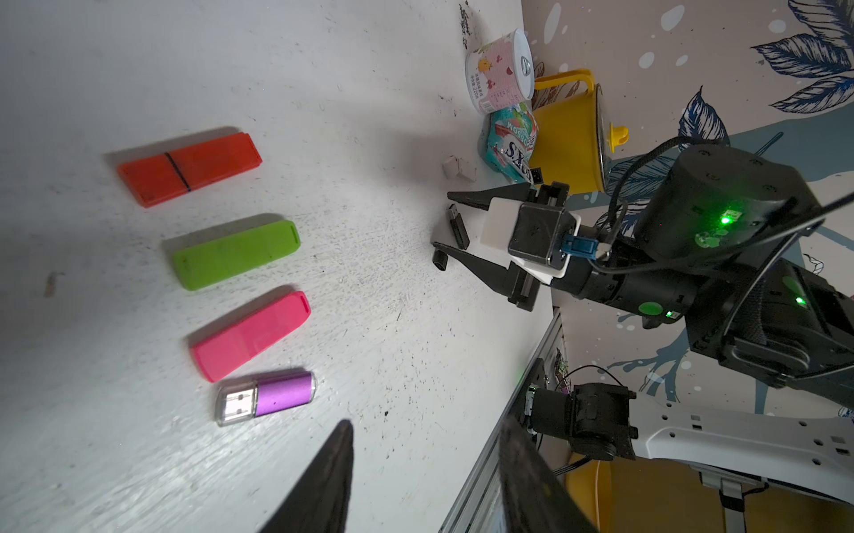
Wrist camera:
Are my fingertips within 60 cm of the black usb drive seen at (457, 228)?
1. Yes
2. No
=> 1. Yes
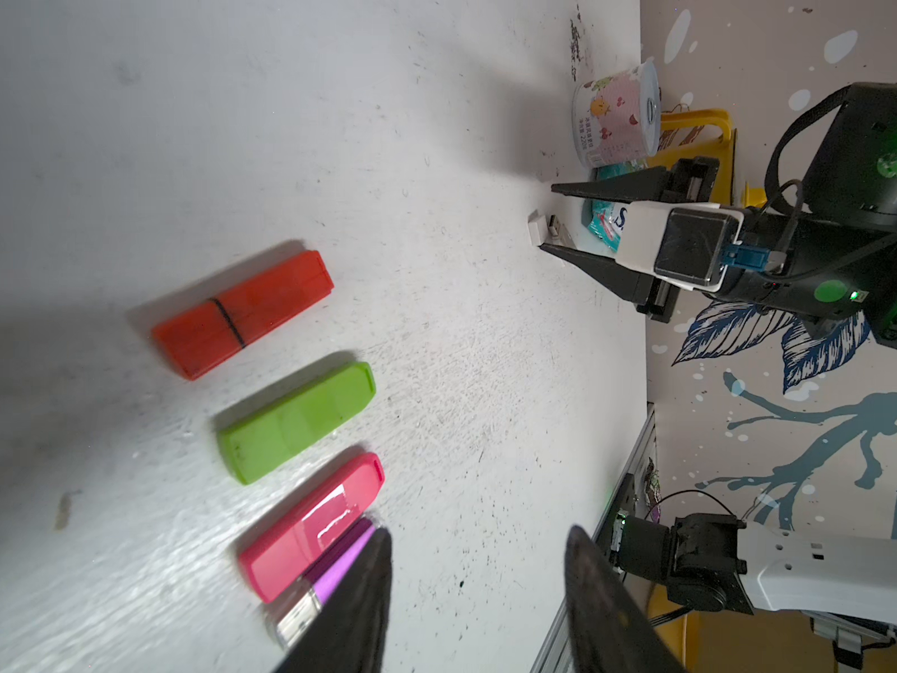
Are my fingertips within 26 cm of the tin can seen at (616, 114)?
1. Yes
2. No
=> 2. No
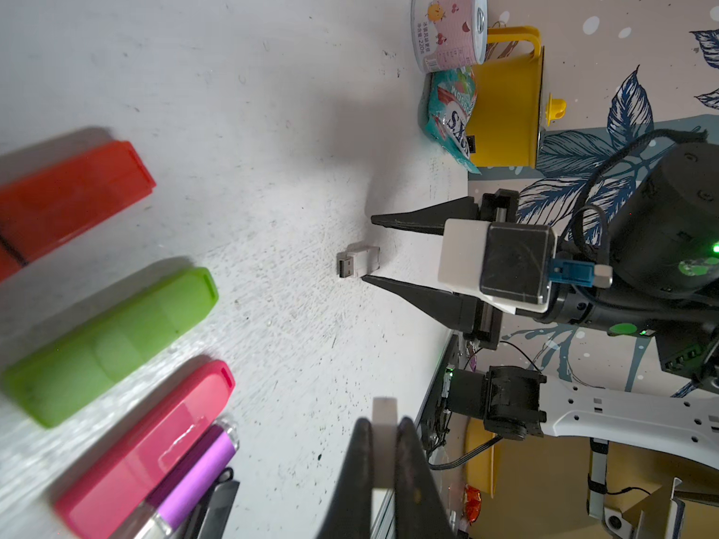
Are my fingertips within 10 cm of the small drive seen at (358, 266)?
1. Yes
2. No
=> 2. No
